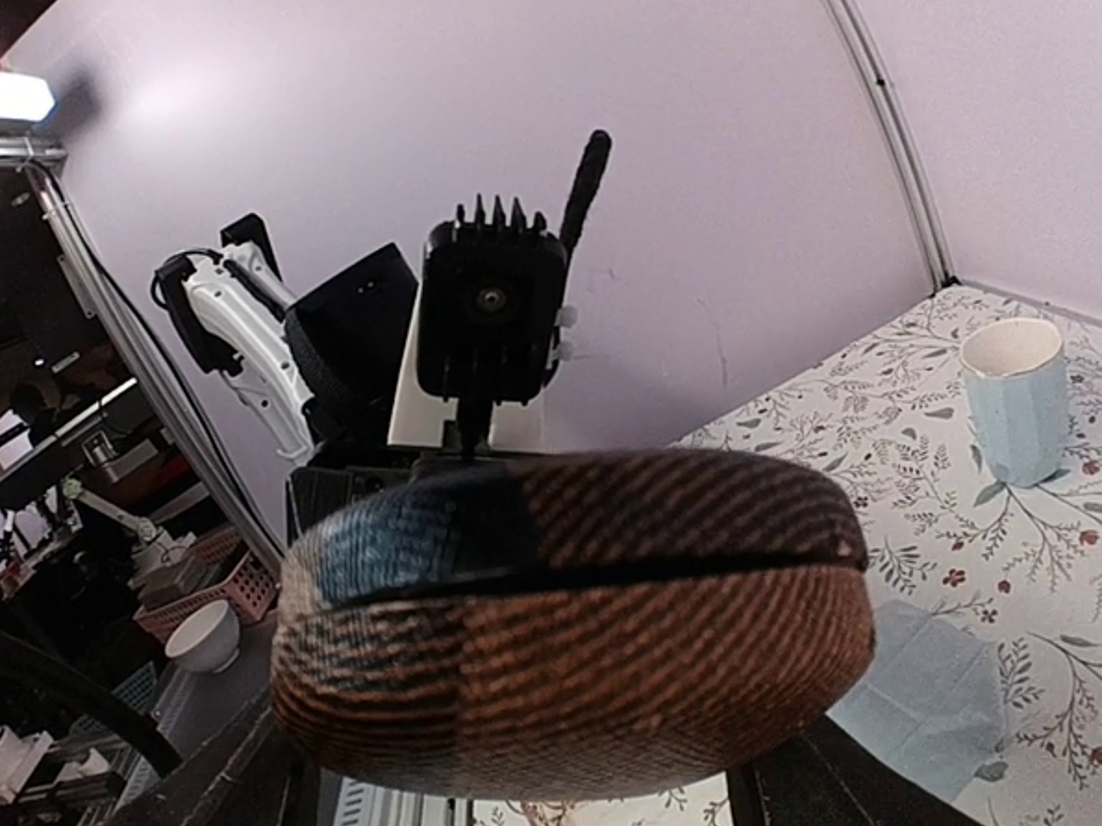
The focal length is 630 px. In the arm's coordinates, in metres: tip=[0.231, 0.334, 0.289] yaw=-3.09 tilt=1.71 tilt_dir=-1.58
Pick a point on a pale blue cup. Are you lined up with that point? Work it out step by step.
Pale blue cup: at (1014, 412)
Spot straight below the gripper: below the image
Offset right in the image ≈ 0.283 m
Offset up in the image ≈ 0.243 m
Image right, in the arm's axes = (cos(yaw), sin(yaw)) = (cos(-3.09), sin(-3.09)) = (-0.999, -0.052)
Image up, in the arm's axes = (-sin(yaw), cos(yaw)) = (0.052, -0.999)
Move = offset right * image right + offset up * image up = 0.283 * (-0.999, -0.052) + 0.243 * (0.052, -0.999) = (-0.270, -0.257) m
Goal = tip + move = (0.231, 0.334) + (-0.270, -0.257) = (-0.039, 0.077) m
Length of the move = sqrt((-0.270)^2 + (-0.257)^2) = 0.373 m
Lined up (within 0.02 m)? 0.373 >= 0.02, so no
